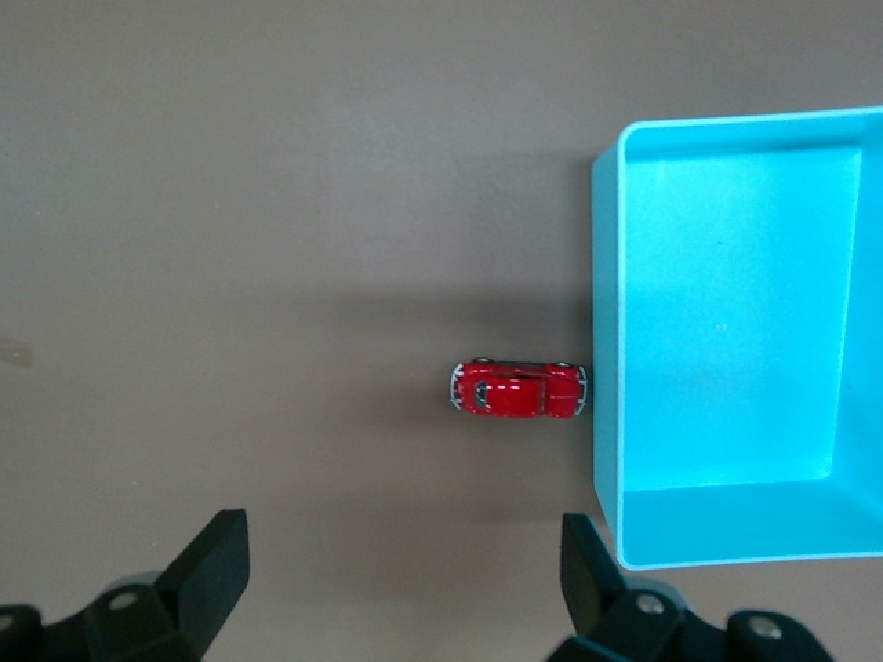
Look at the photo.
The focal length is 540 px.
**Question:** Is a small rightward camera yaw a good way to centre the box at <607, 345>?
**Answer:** yes

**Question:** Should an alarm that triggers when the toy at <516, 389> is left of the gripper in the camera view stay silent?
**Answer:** yes

